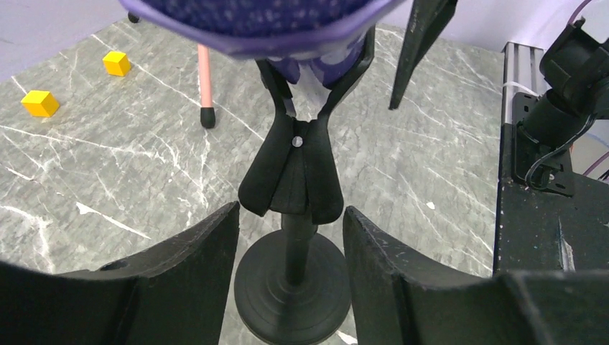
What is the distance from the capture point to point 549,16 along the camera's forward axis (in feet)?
1.860

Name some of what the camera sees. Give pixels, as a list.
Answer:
- post (291,247)

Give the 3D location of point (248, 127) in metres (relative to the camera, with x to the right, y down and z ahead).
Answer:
(-0.075, -0.064, 0.427)

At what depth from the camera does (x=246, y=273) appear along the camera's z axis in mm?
286

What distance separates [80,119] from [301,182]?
424mm

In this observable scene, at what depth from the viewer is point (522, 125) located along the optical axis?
1.410 feet

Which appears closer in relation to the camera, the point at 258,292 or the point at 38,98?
the point at 258,292

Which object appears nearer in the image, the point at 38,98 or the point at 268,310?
the point at 268,310

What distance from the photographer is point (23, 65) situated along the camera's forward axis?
1.576 ft

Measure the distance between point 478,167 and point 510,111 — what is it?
150 mm

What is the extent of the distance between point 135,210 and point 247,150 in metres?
0.146

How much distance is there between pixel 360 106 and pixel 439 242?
23.3 cm

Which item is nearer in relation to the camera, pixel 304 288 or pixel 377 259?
pixel 377 259

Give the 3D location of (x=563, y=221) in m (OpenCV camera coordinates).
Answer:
(0.298, 0.053, 0.351)

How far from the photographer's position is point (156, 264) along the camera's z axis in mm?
78

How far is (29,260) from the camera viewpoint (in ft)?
0.967

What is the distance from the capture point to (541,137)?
40.8 cm

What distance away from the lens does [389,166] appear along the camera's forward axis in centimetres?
39.5
